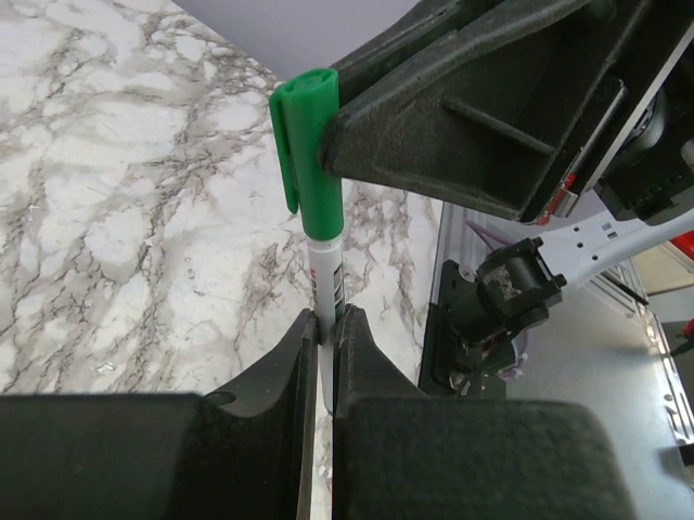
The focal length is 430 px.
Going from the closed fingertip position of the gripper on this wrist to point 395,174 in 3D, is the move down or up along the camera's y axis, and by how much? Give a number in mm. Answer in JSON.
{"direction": "up", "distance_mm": 41}

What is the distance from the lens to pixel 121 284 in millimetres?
353

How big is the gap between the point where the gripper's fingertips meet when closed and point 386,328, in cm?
34.3

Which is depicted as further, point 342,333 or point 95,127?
point 95,127

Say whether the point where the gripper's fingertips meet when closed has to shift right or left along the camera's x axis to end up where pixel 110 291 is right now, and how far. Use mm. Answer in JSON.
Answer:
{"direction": "left", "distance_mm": 189}

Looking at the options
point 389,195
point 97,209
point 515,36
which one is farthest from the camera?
point 389,195

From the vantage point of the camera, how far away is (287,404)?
2.78 inches

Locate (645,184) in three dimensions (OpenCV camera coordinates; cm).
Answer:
(16.3, -4.5, 23.2)

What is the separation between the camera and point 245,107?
0.560 meters

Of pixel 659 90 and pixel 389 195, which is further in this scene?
pixel 389 195

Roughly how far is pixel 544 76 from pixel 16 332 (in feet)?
1.161

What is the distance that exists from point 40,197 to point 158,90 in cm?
20.6

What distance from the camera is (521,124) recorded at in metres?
0.132

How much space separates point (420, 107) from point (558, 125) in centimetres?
5.4

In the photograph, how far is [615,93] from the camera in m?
0.123

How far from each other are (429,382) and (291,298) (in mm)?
183

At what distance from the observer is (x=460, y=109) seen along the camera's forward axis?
0.108 m

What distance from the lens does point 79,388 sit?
0.978ft

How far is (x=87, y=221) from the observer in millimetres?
365

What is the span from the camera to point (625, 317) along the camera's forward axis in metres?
0.832

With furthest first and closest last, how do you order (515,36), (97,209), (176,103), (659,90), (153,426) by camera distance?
(176,103)
(97,209)
(659,90)
(515,36)
(153,426)

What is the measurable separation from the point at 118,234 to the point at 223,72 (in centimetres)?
31.1

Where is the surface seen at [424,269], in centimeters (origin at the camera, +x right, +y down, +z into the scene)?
(10.0, 0.5, 57.9)

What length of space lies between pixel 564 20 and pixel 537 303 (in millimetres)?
358

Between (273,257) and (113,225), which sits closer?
(113,225)

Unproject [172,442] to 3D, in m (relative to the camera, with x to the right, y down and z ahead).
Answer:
(-0.013, 0.013, 0.032)

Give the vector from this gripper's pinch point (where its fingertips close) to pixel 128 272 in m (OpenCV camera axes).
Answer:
(-0.183, -0.013, 0.211)
